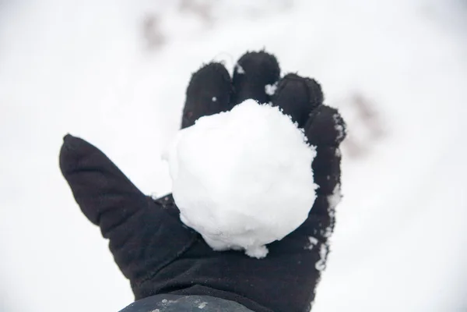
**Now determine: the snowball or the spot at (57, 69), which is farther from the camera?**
the spot at (57, 69)

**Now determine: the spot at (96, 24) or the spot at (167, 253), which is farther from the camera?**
the spot at (96, 24)

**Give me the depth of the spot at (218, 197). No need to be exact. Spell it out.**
three hundred fourteen millimetres

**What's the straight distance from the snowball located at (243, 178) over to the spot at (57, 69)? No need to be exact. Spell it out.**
one hundred eighty-nine millimetres

